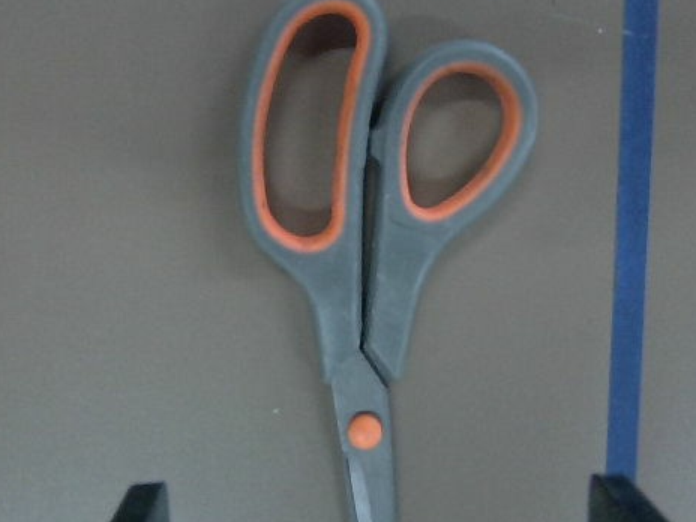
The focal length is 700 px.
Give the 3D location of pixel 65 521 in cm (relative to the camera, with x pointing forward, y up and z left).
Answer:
(20.1, -7.6, 8.2)

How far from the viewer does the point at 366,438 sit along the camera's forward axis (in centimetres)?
19.9

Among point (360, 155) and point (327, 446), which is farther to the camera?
point (327, 446)

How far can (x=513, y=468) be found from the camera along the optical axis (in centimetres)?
21.6

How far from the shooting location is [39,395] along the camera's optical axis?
0.192 m

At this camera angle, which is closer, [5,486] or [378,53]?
[378,53]

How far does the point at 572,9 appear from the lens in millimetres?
190

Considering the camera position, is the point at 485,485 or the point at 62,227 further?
the point at 485,485

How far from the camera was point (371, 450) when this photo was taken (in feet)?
0.664

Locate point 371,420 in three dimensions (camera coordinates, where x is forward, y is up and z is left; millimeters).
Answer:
(199, -45, -7)

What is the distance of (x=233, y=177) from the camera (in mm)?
187

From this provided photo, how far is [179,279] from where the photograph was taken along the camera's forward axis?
0.191 metres

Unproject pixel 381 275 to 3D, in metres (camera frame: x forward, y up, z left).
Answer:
(0.188, -0.004, -0.009)

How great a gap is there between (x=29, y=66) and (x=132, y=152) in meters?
0.033

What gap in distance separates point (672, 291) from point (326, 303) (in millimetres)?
105

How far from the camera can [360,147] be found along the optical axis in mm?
180

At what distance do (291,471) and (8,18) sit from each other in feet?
0.479

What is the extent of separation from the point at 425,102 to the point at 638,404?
0.113 meters

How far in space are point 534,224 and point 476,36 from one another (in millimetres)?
55

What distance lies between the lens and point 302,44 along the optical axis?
182 mm

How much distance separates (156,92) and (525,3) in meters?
0.102
